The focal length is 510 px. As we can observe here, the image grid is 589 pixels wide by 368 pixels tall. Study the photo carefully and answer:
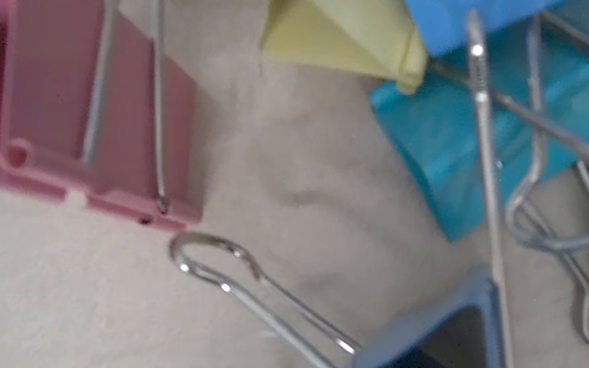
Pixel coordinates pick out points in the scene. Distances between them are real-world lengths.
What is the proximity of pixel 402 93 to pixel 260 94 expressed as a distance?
1.41 inches

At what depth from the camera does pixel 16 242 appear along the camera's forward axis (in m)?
0.136

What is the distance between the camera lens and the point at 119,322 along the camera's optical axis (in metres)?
0.125

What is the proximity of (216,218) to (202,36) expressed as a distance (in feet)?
0.132

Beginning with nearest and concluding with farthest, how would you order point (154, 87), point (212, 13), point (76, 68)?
point (76, 68) → point (154, 87) → point (212, 13)

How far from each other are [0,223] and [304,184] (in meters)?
0.076

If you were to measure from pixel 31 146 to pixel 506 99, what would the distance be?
70 millimetres

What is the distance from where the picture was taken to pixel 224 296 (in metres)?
0.120

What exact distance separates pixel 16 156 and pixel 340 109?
0.066 metres

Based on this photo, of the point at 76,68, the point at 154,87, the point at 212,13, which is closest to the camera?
the point at 76,68

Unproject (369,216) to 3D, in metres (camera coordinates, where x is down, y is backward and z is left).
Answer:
(0.007, -0.115, -0.017)

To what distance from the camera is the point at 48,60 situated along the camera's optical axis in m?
0.085

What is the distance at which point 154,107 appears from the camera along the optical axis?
111mm

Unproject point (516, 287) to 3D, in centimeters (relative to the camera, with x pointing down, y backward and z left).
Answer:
(2.1, -10.3, -4.8)

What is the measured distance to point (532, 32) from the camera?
0.280 feet

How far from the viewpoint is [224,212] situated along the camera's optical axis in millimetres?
124

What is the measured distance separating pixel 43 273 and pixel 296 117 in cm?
7.0

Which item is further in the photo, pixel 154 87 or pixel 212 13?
pixel 212 13

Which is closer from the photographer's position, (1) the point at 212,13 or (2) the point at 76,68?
(2) the point at 76,68

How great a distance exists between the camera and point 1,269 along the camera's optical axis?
135 millimetres

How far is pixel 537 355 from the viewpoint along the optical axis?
0.325 ft

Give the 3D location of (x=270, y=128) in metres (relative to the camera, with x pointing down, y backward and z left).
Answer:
(-0.011, -0.125, 0.004)

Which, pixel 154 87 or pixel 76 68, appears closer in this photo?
pixel 76 68
